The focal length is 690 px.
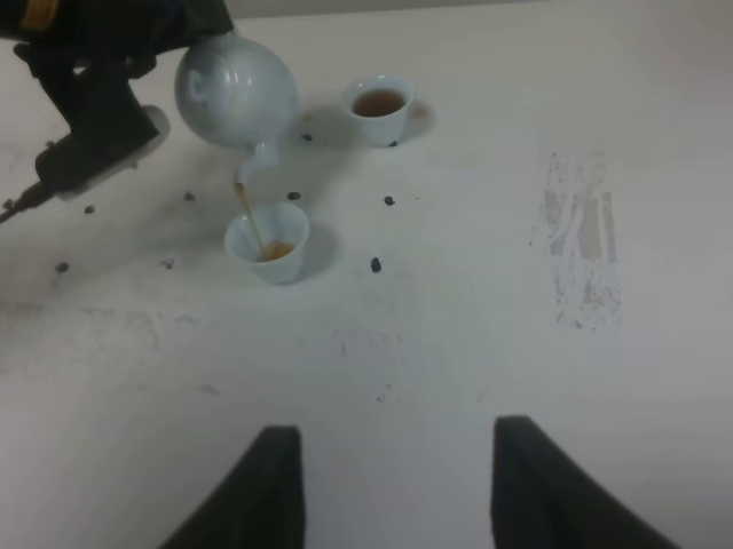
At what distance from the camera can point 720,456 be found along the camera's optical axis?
36.5cm

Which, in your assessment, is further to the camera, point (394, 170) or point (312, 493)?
point (394, 170)

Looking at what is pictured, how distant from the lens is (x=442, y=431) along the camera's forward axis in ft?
1.305

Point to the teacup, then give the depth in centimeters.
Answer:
[269,237], 49.0 centimeters

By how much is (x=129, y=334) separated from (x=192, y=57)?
197 millimetres

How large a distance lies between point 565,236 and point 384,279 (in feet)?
0.424

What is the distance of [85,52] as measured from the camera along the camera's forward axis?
0.359 m

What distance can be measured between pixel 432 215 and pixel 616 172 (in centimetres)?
14.0

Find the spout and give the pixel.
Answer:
(253, 166)

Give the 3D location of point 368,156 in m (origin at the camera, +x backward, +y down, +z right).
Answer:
(-0.570, -0.102, 0.003)

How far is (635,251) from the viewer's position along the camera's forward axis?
0.463 metres

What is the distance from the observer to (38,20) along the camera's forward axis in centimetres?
34.4

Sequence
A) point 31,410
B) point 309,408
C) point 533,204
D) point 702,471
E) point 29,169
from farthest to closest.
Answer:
point 29,169
point 533,204
point 31,410
point 309,408
point 702,471

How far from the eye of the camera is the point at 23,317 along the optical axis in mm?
507

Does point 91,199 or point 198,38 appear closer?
point 198,38

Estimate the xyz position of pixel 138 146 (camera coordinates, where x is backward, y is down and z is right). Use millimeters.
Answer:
(-376, -72, -123)

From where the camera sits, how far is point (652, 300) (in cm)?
43.5

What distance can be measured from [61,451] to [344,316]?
0.635 ft

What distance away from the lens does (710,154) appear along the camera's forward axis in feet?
1.677

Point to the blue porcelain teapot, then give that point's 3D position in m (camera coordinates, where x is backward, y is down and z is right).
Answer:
[234, 89], at (-0.399, -0.109, -0.075)
